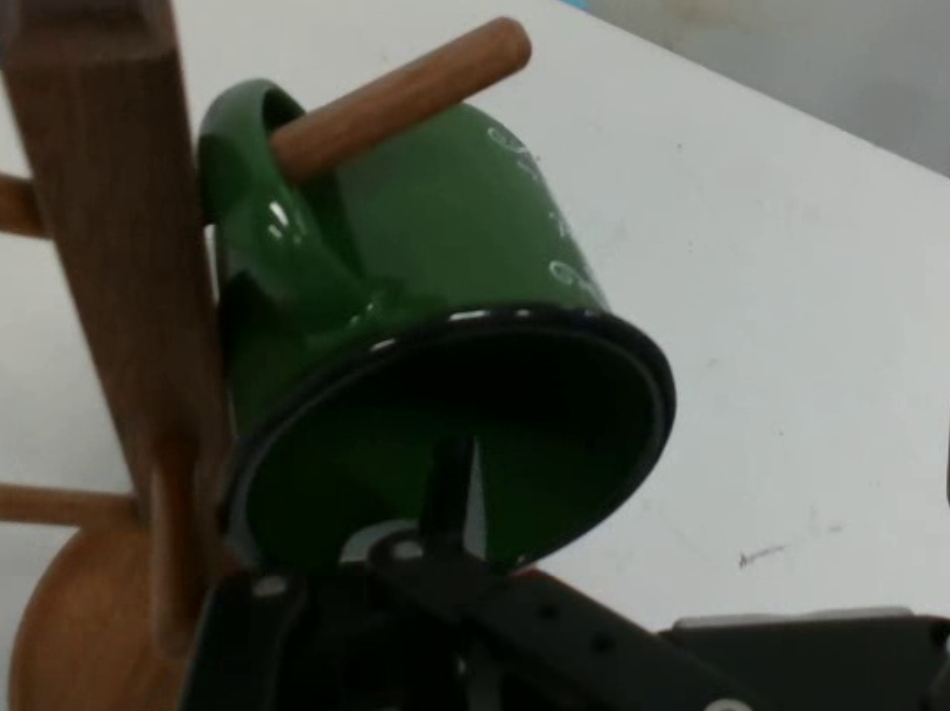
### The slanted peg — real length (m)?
0.045 m

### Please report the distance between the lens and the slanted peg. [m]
0.169 m

